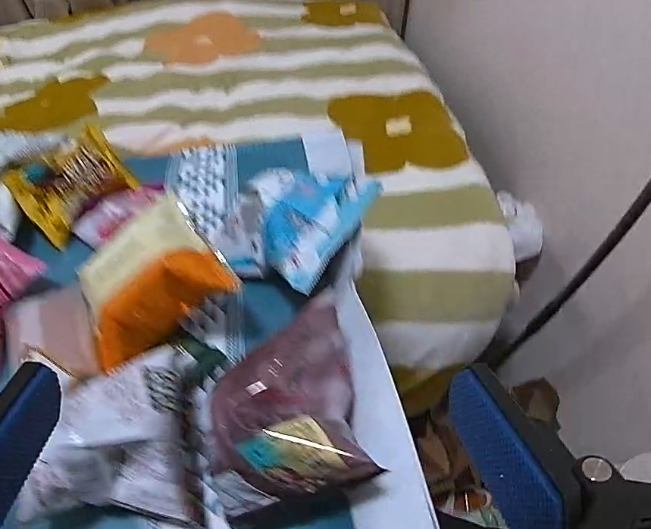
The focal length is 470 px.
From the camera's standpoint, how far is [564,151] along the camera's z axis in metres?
0.735

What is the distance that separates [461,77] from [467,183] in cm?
49.7

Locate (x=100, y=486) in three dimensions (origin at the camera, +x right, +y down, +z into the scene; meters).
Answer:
(-0.123, 0.130, 0.223)

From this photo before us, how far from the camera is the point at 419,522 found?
8.59 inches

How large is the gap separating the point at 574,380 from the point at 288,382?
697 millimetres

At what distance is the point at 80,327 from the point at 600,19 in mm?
800

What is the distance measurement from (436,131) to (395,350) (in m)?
0.403

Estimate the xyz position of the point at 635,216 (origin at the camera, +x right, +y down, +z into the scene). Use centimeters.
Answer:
(32.7, -4.3, 40.6)

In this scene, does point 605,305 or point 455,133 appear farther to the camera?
point 455,133

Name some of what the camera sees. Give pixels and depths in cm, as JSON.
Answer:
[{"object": "dark purple bag", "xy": [289, 402], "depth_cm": 23.3}, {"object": "white printed bag", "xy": [114, 432], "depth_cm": 22.0}, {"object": "gold bag", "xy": [73, 178], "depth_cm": 36.2}, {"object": "light blue bag", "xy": [311, 220], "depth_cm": 33.6}, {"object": "striped flower cover", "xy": [205, 76], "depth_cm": 89.7}]

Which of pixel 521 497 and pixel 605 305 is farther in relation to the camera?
pixel 605 305

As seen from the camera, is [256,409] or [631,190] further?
[631,190]

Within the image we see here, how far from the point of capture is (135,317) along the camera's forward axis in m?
0.290

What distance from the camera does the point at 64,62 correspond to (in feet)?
3.026

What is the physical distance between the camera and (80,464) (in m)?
0.214

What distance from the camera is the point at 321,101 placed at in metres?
0.848

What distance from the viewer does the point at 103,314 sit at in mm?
288

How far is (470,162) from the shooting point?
0.742 meters
